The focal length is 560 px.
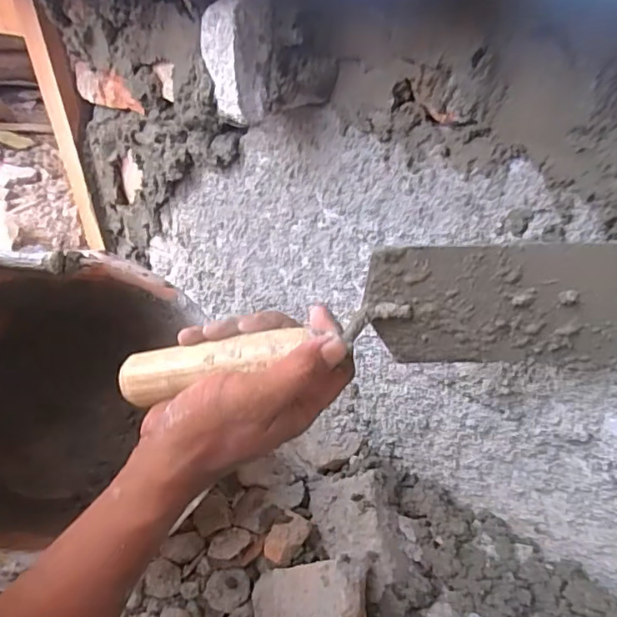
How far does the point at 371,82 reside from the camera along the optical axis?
0.375m

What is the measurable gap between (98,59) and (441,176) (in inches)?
14.75

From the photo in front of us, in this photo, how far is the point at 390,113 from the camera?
1.219 feet

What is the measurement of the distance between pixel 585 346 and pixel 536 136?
120 mm

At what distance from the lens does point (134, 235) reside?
0.688 meters

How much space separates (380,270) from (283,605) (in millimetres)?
307

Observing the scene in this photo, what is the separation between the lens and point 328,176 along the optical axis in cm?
43.5

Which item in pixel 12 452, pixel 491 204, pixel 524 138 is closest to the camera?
pixel 524 138

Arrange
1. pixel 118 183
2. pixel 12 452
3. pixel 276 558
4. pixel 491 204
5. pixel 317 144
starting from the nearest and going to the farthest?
1. pixel 491 204
2. pixel 317 144
3. pixel 276 558
4. pixel 12 452
5. pixel 118 183

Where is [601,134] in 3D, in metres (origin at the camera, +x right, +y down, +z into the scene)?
(0.149, -0.088, 0.292)

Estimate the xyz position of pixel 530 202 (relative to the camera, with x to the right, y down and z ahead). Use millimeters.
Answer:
(132, -62, 337)

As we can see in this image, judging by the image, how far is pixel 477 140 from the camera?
34.0 centimetres

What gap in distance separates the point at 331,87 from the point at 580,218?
19.4cm

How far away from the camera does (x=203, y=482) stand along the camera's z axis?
11.55 inches

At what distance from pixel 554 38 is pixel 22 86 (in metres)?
1.947

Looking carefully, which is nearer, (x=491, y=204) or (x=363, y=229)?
(x=491, y=204)

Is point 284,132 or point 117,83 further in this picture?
point 117,83

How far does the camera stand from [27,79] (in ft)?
5.959

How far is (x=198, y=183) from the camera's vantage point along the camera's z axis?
55.3cm

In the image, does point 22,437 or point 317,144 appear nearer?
point 317,144

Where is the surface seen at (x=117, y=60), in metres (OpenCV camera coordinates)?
(-0.177, -0.228, 0.523)

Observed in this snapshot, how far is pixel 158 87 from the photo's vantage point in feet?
1.689

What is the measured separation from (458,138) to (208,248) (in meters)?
0.320
